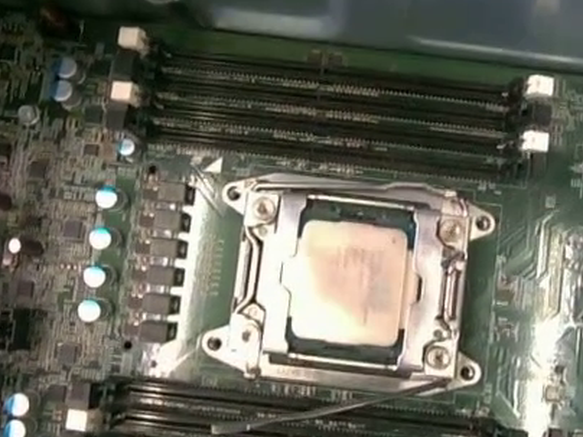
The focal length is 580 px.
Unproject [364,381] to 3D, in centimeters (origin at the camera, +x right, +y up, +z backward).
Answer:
(2.7, -6.0, -20.5)

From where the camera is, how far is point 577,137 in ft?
0.694

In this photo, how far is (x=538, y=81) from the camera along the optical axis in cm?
19.7

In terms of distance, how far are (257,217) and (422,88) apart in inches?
3.11

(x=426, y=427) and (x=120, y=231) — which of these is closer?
(x=426, y=427)

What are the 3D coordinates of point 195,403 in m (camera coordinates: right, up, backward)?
(-0.035, -0.067, -0.209)

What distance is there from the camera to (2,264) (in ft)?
0.729

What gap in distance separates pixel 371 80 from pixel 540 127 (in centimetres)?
6.5

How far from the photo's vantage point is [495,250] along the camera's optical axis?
20.9 cm

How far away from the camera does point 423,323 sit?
0.659 feet

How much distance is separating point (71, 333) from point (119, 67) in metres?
0.098

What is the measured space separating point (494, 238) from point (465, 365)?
0.049 m

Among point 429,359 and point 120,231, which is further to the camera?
point 120,231

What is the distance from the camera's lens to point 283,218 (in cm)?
21.0

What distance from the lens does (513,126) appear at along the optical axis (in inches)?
8.12

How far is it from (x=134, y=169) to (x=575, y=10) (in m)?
0.163

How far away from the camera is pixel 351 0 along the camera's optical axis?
0.643 ft

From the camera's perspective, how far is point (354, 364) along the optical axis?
0.665 feet

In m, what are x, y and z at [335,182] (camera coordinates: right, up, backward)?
(0.017, 0.013, -0.214)
